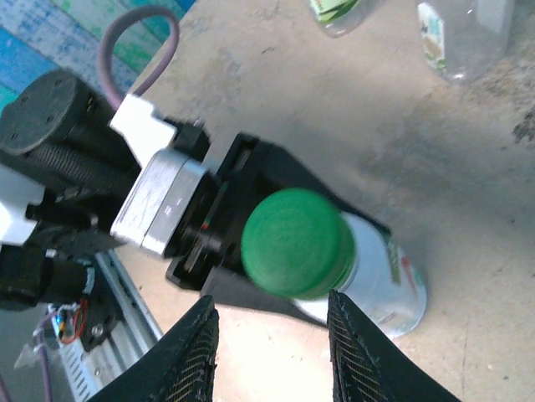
<question>Is the label past the 60 cm mark from the gripper's fingertips when measured in a straight line? Return JSON.</question>
<answer>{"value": false}</answer>
<question>Please say whether the green cap seen at (298, 243) appears left or right of the label in the photo. Return JSON.</question>
<answer>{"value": "left"}</answer>
<question>Determine whether the green cap seen at (298, 243) is down or up from the label in the image. Return JSON.</question>
<answer>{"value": "down"}</answer>
<question>Relative to the label, is the green cap seen at (298, 243) farther from or closer to the camera? Return JSON.</question>
<answer>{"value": "closer"}</answer>
